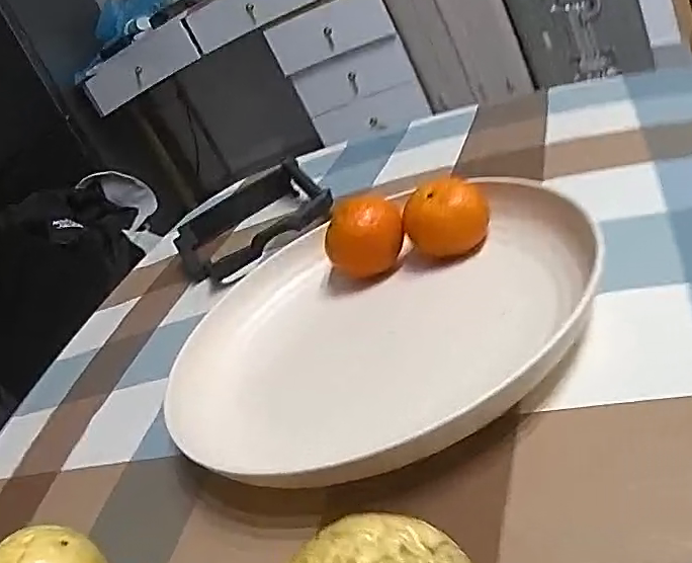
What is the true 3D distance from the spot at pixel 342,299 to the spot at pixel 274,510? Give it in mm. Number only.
128
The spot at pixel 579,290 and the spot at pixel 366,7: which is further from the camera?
spot at pixel 366,7
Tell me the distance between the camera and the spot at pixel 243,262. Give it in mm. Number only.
413
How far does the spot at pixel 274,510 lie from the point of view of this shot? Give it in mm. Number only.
213
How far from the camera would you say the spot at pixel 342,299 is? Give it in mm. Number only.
315
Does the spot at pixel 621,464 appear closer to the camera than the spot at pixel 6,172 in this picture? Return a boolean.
true
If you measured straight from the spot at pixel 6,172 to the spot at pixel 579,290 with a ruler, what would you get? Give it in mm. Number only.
2325
